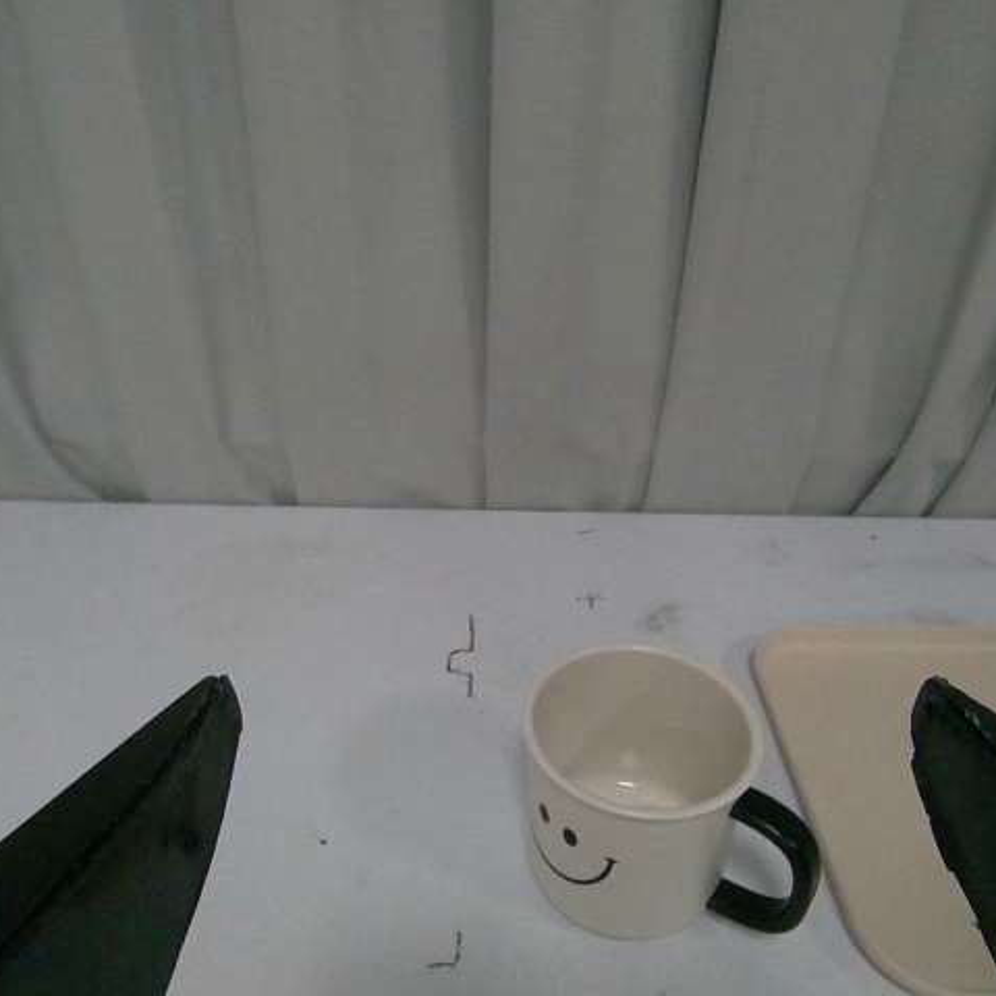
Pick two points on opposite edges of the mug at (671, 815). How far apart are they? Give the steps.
Physical size ≈ 11.5 cm
Endpoints: (669, 651), (674, 933)
Size in the image = √((674 − 669)² + (933 − 651)²) = 282 px
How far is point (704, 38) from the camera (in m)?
0.440
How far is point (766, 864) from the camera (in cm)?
37.4
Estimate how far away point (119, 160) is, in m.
0.473
